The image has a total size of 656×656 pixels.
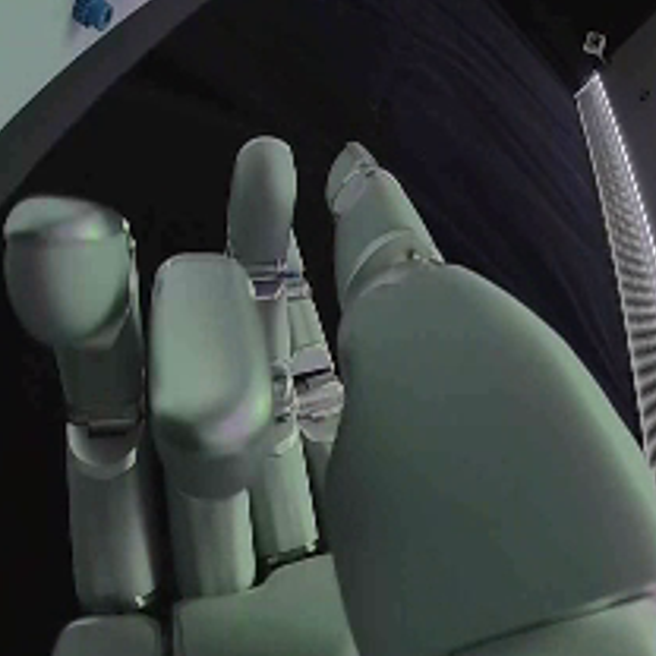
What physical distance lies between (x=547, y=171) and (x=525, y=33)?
1.226m

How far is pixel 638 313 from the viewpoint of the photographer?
5.506 ft

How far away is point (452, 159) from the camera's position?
1327mm

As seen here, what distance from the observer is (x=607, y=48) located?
2304 mm

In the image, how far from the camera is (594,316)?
1.573 metres

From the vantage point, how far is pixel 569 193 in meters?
1.829

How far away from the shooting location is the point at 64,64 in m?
0.247

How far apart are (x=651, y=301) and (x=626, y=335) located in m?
0.186

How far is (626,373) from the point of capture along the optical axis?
1.587 meters

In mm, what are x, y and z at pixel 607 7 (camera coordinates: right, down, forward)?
(1869, -1769, 2149)

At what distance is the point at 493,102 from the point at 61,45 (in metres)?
1.808

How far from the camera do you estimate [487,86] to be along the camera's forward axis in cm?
167.0

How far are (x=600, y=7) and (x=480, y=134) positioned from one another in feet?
5.984

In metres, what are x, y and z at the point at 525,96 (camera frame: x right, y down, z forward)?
(1.011, -0.973, 1.915)

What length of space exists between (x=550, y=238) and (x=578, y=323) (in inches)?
12.05

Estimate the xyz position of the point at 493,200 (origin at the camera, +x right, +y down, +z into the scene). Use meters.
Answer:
(0.583, -0.363, 1.396)

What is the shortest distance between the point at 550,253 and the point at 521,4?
1759 mm

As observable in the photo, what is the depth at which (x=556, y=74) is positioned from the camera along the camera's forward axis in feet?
7.991
